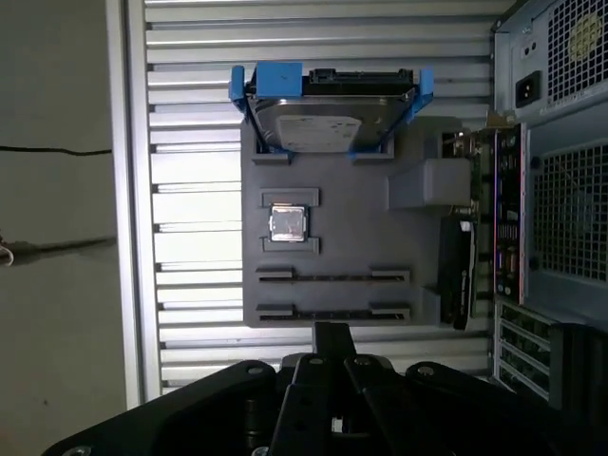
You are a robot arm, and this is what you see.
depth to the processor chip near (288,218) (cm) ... 36
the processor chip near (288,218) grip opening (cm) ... 3
